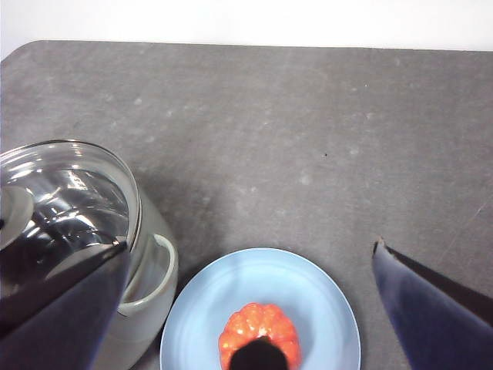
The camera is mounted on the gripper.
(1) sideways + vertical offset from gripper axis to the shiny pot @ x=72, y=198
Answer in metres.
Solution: 0.218 m to the left, 0.098 m down
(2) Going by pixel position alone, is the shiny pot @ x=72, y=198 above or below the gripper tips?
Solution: above
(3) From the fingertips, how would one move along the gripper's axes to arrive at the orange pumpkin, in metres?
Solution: 0.005 m to the right, 0.164 m down, 0.142 m forward
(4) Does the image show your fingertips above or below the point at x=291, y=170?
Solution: below
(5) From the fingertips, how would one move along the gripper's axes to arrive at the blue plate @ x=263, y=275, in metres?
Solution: 0.013 m to the right, 0.176 m down, 0.226 m forward
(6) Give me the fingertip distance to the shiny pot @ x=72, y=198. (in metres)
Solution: 0.363 m
